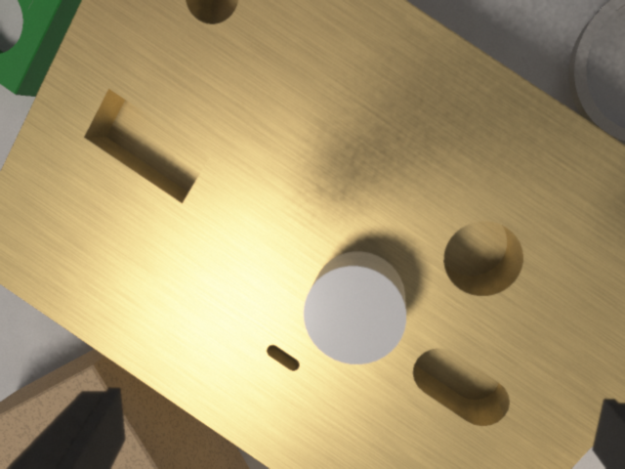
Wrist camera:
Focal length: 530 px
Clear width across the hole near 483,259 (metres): 0.024
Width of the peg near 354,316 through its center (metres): 0.030
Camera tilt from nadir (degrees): 14
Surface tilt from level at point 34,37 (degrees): 1
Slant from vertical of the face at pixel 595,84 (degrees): 90
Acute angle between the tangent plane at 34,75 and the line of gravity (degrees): 0
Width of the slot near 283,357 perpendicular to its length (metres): 0.005
